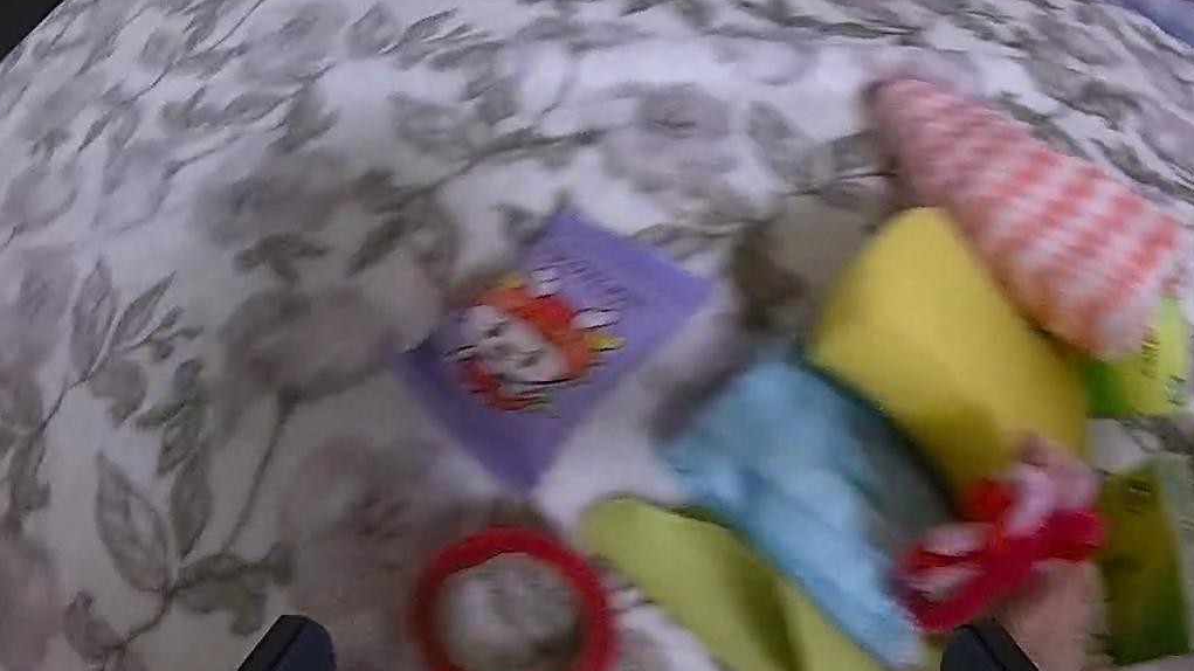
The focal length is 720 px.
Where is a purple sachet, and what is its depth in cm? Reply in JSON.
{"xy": [516, 366], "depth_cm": 19.8}
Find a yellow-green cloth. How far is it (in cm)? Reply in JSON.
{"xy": [691, 566], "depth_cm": 20.1}
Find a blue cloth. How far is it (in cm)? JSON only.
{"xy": [788, 461], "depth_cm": 19.5}
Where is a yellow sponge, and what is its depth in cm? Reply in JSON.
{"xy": [918, 329], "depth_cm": 17.9}
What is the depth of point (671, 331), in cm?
22.8
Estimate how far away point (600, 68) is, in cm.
28.7
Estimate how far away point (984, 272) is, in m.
0.208
